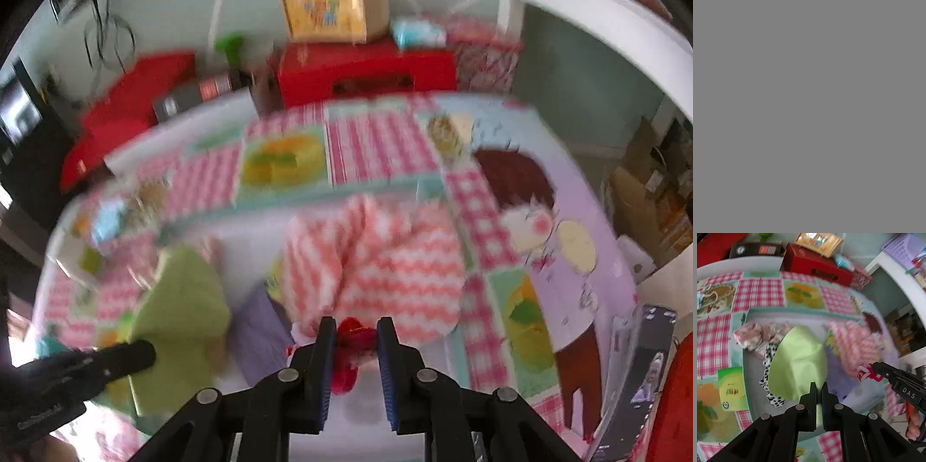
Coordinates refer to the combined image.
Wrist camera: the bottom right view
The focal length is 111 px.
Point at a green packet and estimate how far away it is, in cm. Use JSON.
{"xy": [732, 390], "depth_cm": 11.6}
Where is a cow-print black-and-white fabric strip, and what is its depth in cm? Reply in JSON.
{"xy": [769, 359], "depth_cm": 14.0}
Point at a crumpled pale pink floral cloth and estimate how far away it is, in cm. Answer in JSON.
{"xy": [749, 335], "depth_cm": 13.5}
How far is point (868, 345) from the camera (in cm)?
26.6
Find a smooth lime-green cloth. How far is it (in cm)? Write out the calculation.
Pixel: (797, 359)
Edge pixels: (784, 399), (814, 336)
Size in the image = √((814 - 784)² + (399 - 336)²) = 70 px
True size ≈ 9.1 cm
Depth = focal length × true size / size in the image = 111 × 9.1 / 70 = 14.4 cm
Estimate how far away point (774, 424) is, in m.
0.062
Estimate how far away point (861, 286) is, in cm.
58.4
